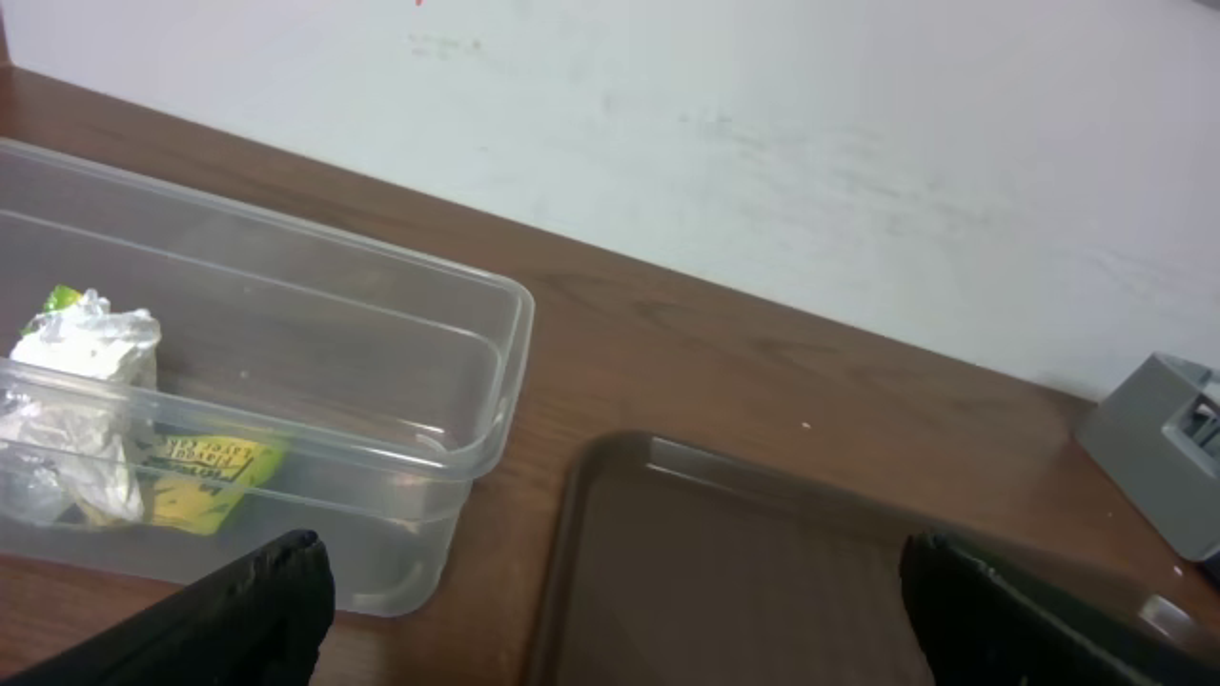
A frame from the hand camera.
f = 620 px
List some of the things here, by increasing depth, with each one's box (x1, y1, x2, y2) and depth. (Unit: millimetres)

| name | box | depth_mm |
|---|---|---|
| crumpled clear plastic bag | [0, 290, 160, 524] | 212 |
| yellow green packet | [145, 434, 286, 535] | 213 |
| dark brown tray | [526, 434, 1148, 686] | 312 |
| clear plastic bin | [0, 141, 534, 615] | 324 |
| gray plastic device | [1077, 354, 1220, 562] | 510 |

